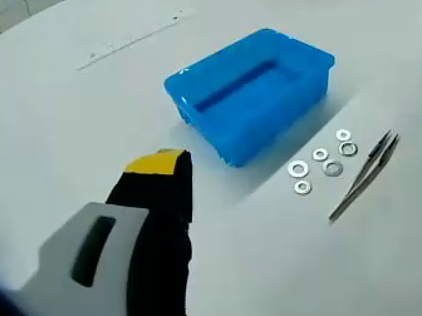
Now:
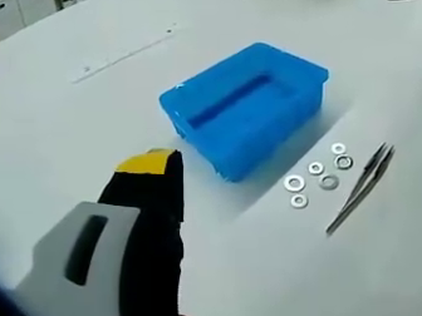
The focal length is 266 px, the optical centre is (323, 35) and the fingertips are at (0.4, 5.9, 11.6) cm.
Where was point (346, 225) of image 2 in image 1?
[350, 213]
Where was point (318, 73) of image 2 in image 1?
[324, 59]
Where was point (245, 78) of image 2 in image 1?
[251, 63]
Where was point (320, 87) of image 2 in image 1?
[326, 73]
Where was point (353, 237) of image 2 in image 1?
[356, 225]
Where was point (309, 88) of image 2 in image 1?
[315, 74]
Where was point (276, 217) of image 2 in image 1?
[280, 203]
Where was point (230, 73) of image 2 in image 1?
[236, 58]
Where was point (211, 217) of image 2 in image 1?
[215, 202]
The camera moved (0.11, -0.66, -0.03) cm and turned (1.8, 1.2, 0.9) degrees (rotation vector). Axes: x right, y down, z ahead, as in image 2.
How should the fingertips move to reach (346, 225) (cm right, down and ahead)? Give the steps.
Same point in image 1: (350, 213)
Lens distortion: too large to triangulate
Estimated depth ≈ 18.7 cm
Right of the camera ≈ 2.0 cm
Down from the camera ≈ 16.5 cm
From the fingertips = (right, down, depth) − fingertips = (2.0, 16.5, 18.7) − (0.4, 5.9, 11.6) = (1.6, 10.6, 7.1) cm
Between the fingers? no
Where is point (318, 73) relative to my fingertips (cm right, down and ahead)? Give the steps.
Same point in image 1: (324, 59)
Lens distortion: small
Without the rotation = (324, 59) rotated by (-1.8, -1.2, -0.9) degrees = (319, 67)
Parallax in y = 67 − 73 = -6 px, too small to triangulate
Estimated depth ≈ 31.5 cm
Right of the camera = (x − centre x) × depth ÷ focal length = (318 − 323) × 31.5 ÷ 266 = -0.6 cm
Down from the camera = (y − centre y) × depth ÷ focal length = (73 − 35) × 31.5 ÷ 266 = 4.5 cm
From the fingertips = (right, down, depth) − fingertips = (-0.6, 4.5, 31.5) − (0.4, 5.9, 11.6) = (-1.0, -1.4, 19.9) cm
Between the fingers? no
